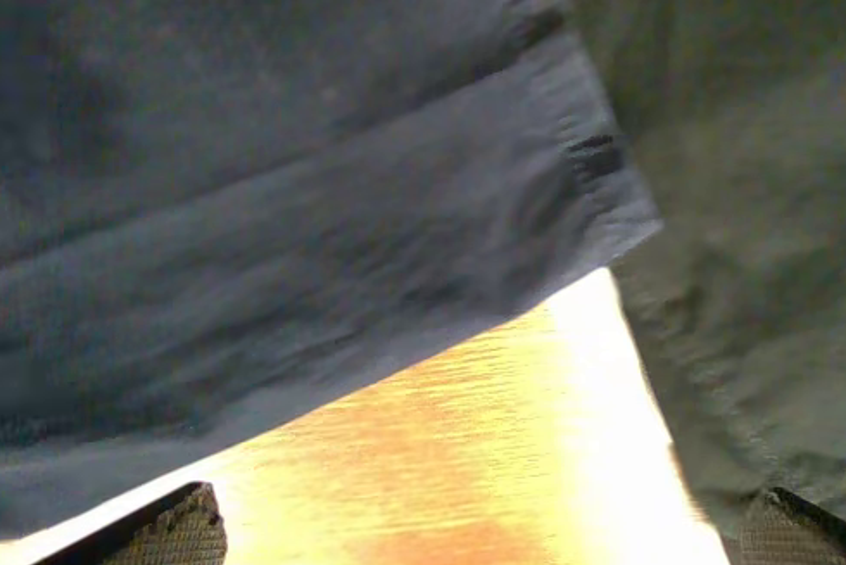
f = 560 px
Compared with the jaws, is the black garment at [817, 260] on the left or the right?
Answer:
right
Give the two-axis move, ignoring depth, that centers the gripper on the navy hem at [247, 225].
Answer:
74 mm to the left and 23 mm up
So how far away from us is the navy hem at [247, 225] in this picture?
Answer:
~173 mm
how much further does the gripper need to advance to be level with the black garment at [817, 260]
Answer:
~79 mm
